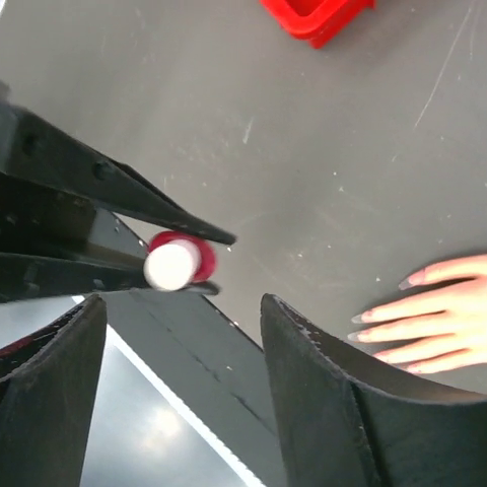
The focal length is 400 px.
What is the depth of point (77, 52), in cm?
52.9
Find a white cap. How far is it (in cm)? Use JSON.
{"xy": [171, 264], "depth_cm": 16.6}
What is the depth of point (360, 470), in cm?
6.4
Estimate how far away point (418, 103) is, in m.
0.36
